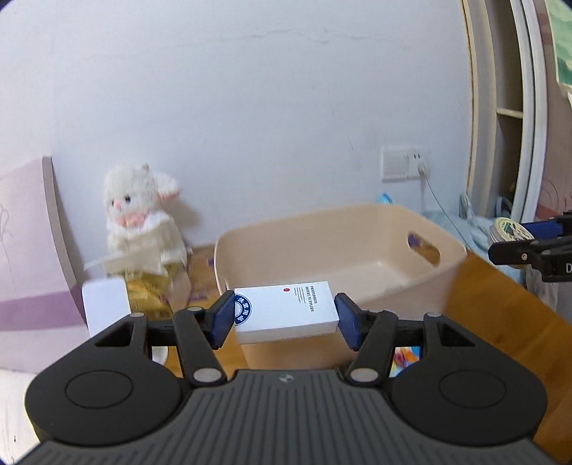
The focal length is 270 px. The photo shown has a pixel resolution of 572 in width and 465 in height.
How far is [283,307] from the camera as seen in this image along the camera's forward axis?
14.3cm

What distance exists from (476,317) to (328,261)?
0.873 ft

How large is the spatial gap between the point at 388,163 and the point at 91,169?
0.707 meters

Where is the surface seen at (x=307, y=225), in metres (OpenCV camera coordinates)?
(0.031, -0.011, 0.410)

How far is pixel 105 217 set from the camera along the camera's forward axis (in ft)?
1.612

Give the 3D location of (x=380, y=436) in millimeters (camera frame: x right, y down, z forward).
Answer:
(18, 40, 38)

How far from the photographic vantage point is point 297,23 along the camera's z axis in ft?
1.455

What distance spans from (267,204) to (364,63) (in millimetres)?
412

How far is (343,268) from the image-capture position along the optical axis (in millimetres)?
457

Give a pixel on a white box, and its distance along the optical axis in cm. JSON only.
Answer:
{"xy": [286, 313], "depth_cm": 14.0}

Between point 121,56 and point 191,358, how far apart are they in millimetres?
583

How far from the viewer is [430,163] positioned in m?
0.687

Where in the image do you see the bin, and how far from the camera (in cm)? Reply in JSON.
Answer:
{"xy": [447, 250], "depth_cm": 31.4}

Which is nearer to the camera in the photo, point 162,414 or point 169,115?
point 162,414

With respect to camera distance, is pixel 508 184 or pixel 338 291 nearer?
pixel 338 291

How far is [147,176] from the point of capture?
42.1 centimetres

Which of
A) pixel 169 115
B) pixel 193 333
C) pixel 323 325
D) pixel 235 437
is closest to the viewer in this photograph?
pixel 235 437

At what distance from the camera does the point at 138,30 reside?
1.175 ft

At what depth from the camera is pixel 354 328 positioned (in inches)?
4.18
